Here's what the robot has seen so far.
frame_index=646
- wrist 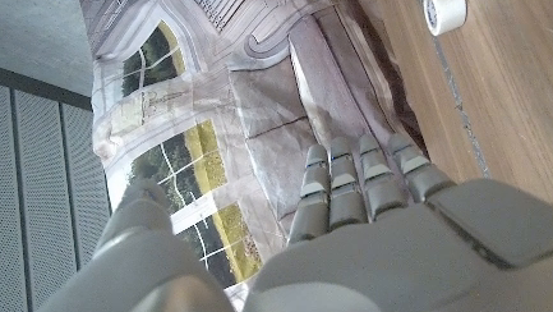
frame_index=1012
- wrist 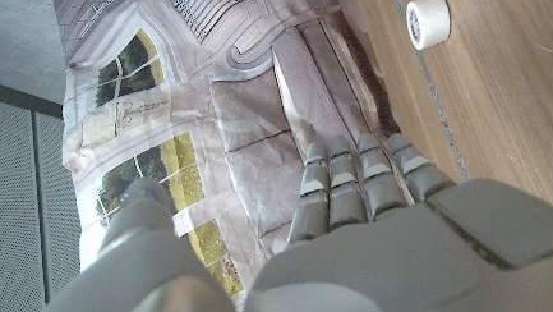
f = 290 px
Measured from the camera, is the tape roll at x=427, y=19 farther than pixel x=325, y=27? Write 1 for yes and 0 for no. 0
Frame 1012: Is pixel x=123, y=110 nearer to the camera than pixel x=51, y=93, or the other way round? pixel x=123, y=110
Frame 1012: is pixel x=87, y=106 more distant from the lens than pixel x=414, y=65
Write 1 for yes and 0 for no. 1
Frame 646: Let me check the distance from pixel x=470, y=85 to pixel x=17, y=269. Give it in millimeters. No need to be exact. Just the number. 1556
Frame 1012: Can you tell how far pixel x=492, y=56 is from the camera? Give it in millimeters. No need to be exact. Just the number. 183
